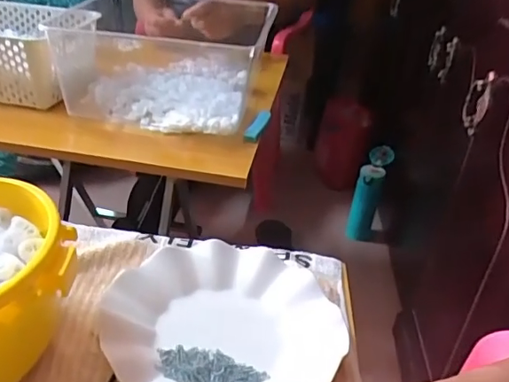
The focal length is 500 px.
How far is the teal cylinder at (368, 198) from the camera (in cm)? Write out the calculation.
Opposite edges: (373, 165), (357, 240)
Actual span ~ 20.8 cm
Span in the image = sqrt((373 - 357)**2 + (240 - 165)**2) = 77 px
Distance = focal length * actual span / span in the image = 500 * 20.8 / 77 = 135.1 cm
